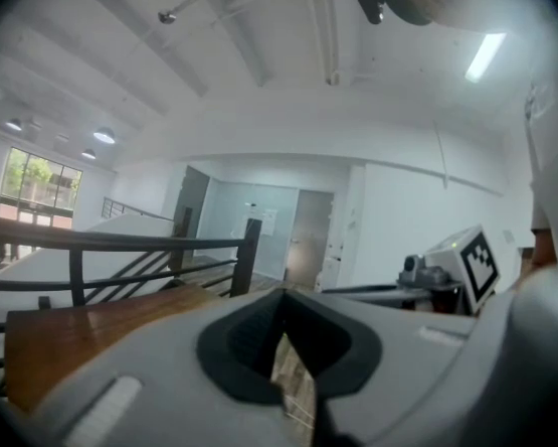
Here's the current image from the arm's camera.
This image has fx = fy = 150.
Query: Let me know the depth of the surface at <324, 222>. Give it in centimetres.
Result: The distance between the lens and the surface at <324, 222> is 390.2 cm.
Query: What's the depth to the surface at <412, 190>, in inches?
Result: The distance between the lens and the surface at <412, 190> is 56.4 in.
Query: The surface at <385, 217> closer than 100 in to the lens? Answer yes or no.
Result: Yes
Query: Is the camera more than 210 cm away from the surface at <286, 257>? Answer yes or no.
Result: Yes
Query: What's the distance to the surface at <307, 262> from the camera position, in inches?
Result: From where the picture was taken, the surface at <307, 262> is about 155.2 in away.
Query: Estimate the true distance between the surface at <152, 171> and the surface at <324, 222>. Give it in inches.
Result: Straight-line distance, the surface at <152, 171> to the surface at <324, 222>: 192.3 in.
